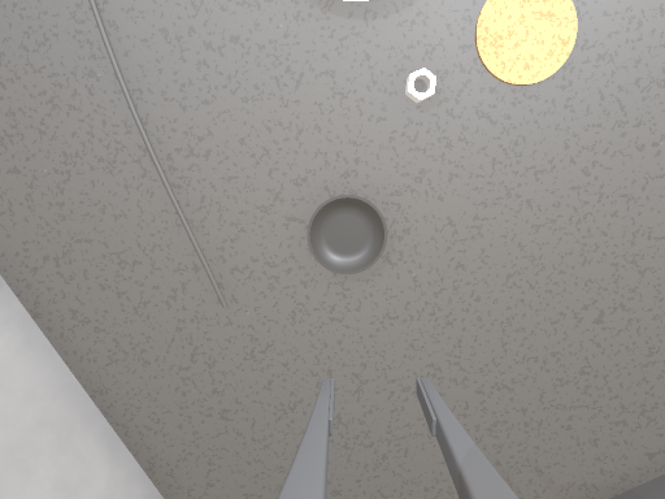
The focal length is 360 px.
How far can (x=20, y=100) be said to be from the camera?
14.25 inches

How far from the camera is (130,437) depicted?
16.78 inches

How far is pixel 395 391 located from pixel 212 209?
0.943 feet

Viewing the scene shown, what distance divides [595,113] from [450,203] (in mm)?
167

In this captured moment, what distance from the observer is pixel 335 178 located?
375 millimetres

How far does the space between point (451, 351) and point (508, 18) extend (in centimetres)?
34.1

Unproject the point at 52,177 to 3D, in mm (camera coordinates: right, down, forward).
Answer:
(-290, -75, 375)

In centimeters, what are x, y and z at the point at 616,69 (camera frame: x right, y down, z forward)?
(27.9, -17.7, 35.6)

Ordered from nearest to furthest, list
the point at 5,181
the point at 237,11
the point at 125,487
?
the point at 237,11 < the point at 5,181 < the point at 125,487

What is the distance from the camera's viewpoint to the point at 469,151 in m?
0.370

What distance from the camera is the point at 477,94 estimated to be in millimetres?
360

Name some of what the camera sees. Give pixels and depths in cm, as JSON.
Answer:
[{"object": "coaster", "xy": [525, 38], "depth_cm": 34.8}, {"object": "nut", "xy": [420, 76], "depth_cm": 34.8}, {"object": "bowl", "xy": [347, 234], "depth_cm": 38.0}]

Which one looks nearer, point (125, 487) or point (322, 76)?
point (322, 76)

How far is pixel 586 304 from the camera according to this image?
1.303 ft

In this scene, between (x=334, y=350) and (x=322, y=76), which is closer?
(x=322, y=76)

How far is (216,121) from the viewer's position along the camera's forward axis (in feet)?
1.198

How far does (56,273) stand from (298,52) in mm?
346

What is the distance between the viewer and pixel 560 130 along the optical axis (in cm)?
36.6
